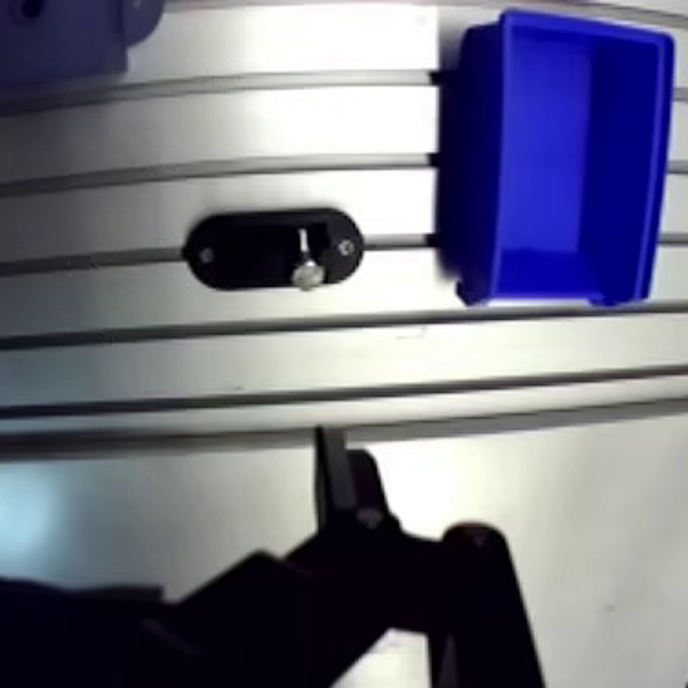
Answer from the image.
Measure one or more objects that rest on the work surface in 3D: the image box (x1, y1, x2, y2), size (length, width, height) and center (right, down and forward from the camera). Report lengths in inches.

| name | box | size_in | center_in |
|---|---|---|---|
| blue plastic bin | [439, 11, 673, 306] | [6.6, 4.5, 3.0] | [4.8, -4.2, 14.9] |
| black oval fixture | [183, 209, 364, 291] | [4.1, 1.7, 1.9] | [-1.5, -2.0, 15.4] |

